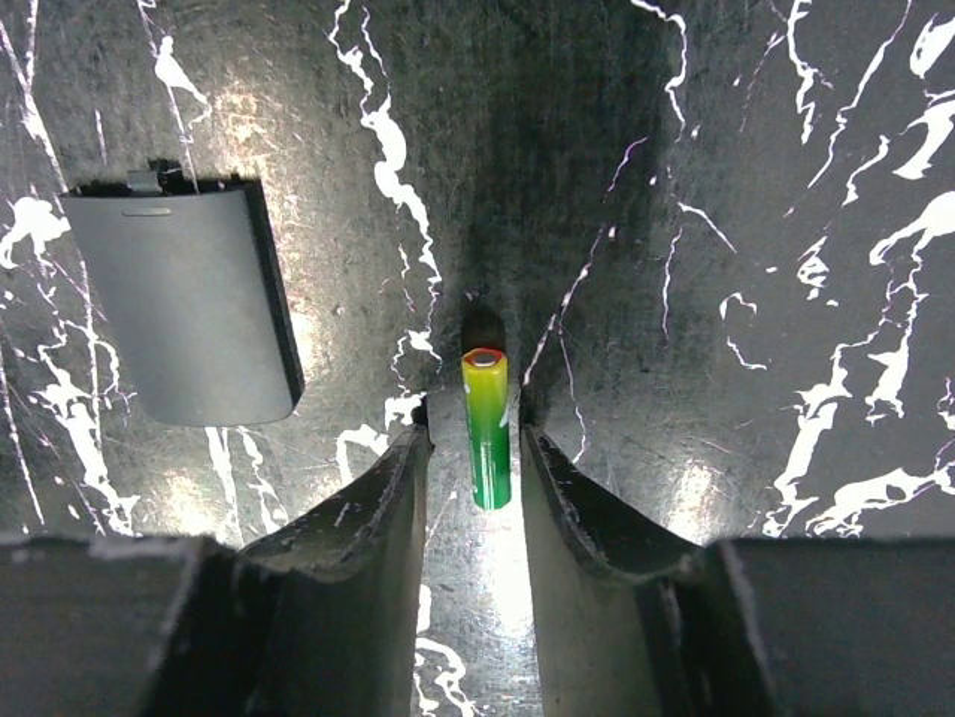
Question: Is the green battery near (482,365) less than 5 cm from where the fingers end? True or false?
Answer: True.

